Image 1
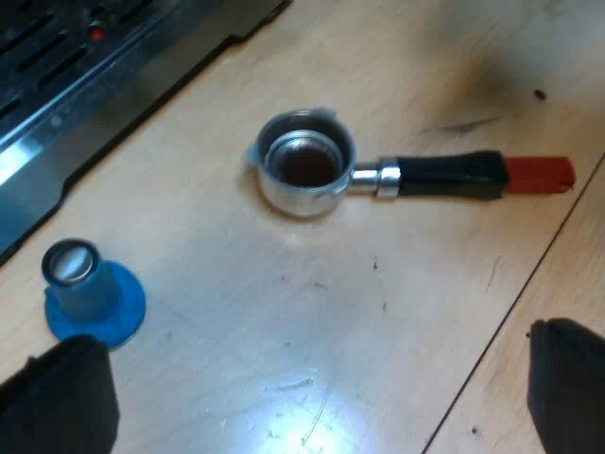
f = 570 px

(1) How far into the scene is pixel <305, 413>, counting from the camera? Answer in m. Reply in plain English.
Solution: The camera sees pixel <305, 413> at a depth of 0.312 m.
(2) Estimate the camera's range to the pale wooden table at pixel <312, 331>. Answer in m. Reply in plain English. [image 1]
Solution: The camera is separated from the pale wooden table at pixel <312, 331> by 0.331 m.
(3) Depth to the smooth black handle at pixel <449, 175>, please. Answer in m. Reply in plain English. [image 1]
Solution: The smooth black handle at pixel <449, 175> has a depth from the camera of 0.360 m.
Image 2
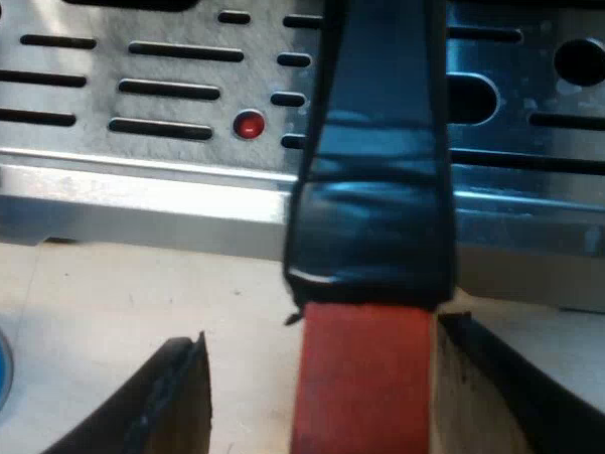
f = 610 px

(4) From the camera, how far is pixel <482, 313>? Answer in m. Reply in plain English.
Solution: Pixel <482, 313> appears at a camera distance of 0.244 m.
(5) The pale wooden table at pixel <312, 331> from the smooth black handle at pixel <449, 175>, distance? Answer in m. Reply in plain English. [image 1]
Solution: The pale wooden table at pixel <312, 331> and the smooth black handle at pixel <449, 175> sit about 0.130 m from each other.
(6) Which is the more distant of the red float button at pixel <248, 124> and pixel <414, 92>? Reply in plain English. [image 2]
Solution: Seen from the camera, of the red float button at pixel <248, 124> and pixel <414, 92> the further one is the red float button at pixel <248, 124>.
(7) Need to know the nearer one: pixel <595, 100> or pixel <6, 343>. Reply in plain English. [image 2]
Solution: Looking at pixel <595, 100> and pixel <6, 343>, what sits nearer the lens is pixel <595, 100>.
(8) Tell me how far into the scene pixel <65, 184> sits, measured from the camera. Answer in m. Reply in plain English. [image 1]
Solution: The distance between the lens and pixel <65, 184> is 0.348 m.
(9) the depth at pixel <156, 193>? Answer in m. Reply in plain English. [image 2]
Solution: Measured from the camera, pixel <156, 193> is 0.213 m away.
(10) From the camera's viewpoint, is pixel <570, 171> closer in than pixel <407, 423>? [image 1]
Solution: No
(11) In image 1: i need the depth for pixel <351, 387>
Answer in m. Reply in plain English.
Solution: Pixel <351, 387> sits 0.321 m from the camera.
